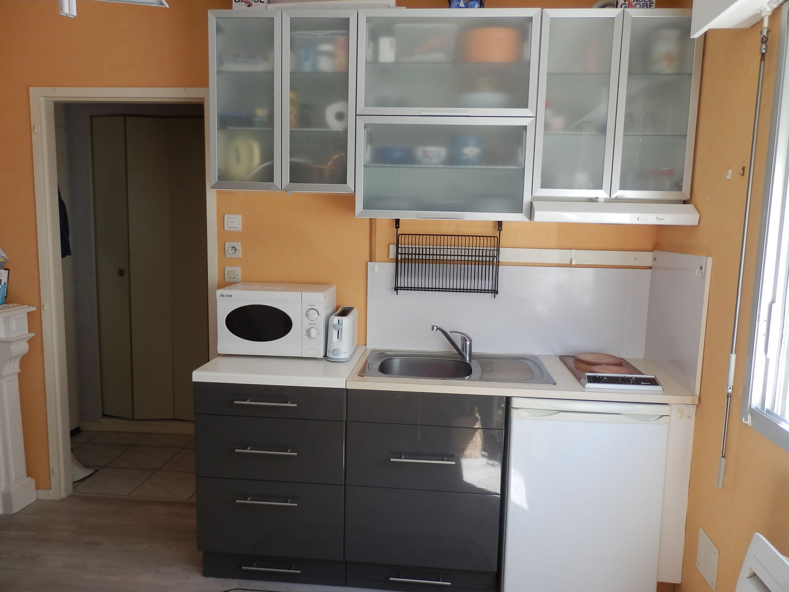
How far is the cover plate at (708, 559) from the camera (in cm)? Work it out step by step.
Edges: (700, 528), (713, 590)
Actual size ≈ 22.1 cm
Size in pixels = √((713 − 700)² + (590 − 528)²) = 63 px
Focal length ≈ 570 px
Distance from the camera = focal length × actual size ÷ size in pixels = 570 × 22.1 ÷ 63 = 200.0 cm
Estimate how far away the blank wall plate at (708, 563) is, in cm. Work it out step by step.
Edges: (701, 528), (713, 590)
Actual size ≈ 22.1 cm
Size in pixels = √((713 − 701)² + (590 − 528)²) = 63 px
Distance from the camera = focal length × actual size ÷ size in pixels = 570 × 22.1 ÷ 63 = 200.0 cm
